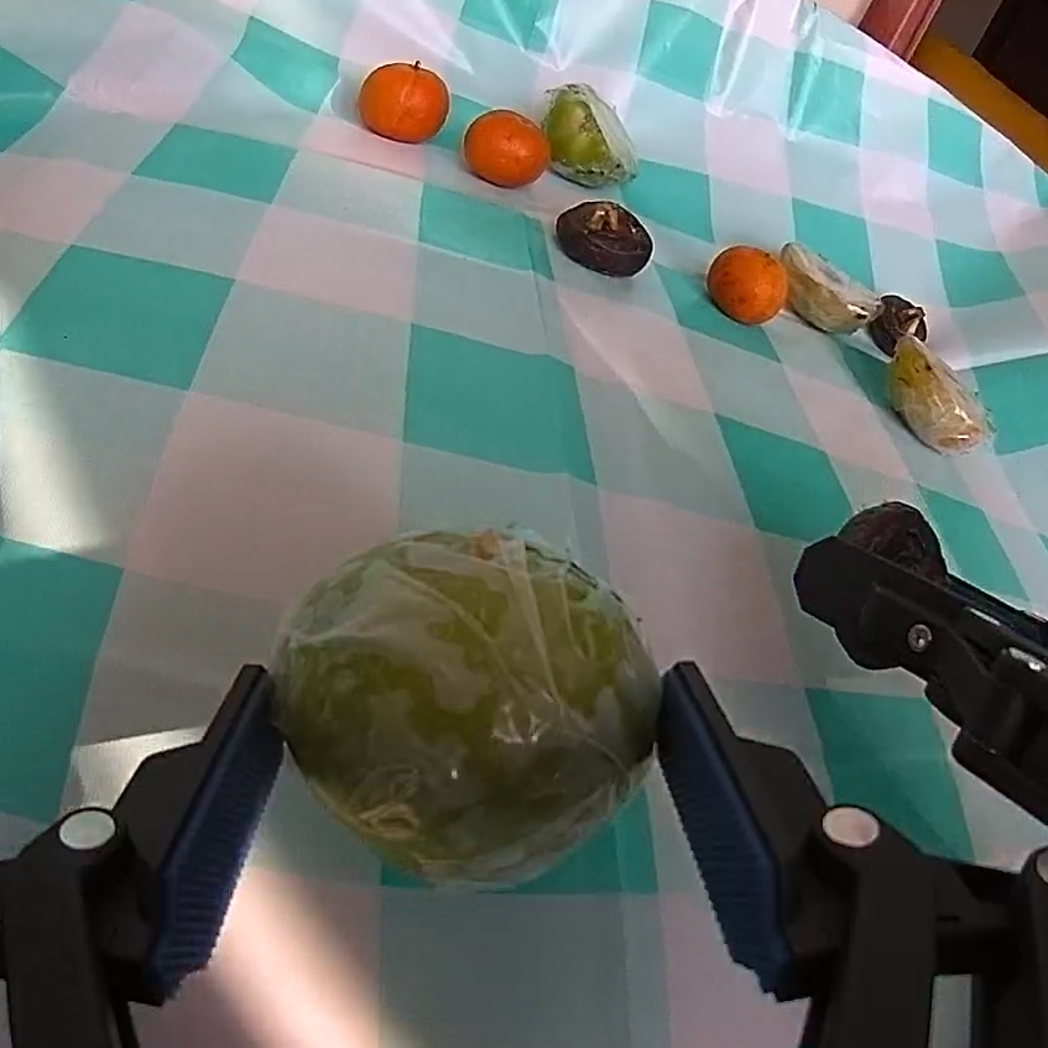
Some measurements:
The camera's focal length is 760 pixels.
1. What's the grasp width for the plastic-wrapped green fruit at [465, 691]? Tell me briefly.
About 2.1 inches across.
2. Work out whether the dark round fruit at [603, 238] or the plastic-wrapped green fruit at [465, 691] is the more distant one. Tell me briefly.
The dark round fruit.
